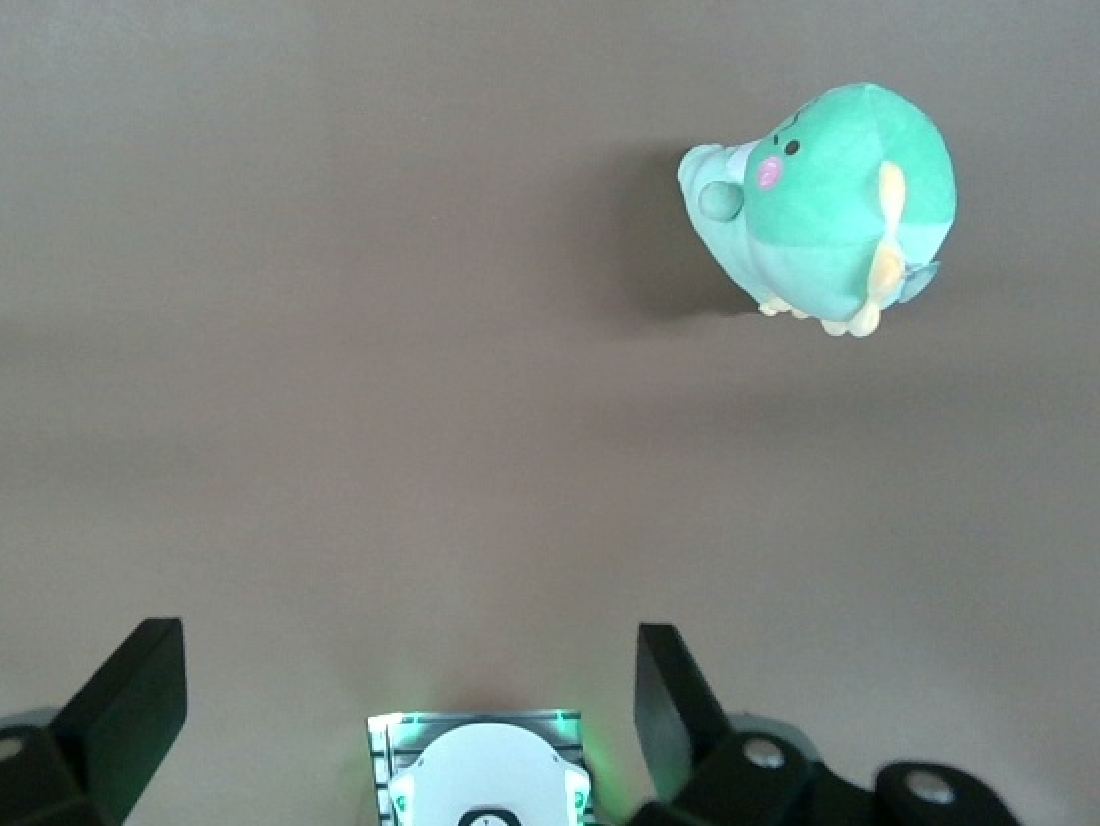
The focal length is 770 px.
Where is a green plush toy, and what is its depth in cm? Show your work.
Pixel: (828, 217)
Edges: (791, 118), (878, 324)
Size in pixels = sqrt((878 - 791)**2 + (324 - 118)**2) = 224 px
Physical size ~ 11.9 cm
Distance = focal length * physical size / size in pixels = 770 * 11.9 / 224 = 40.9 cm
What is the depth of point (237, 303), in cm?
58.9
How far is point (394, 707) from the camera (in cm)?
70.8
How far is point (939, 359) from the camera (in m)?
0.59
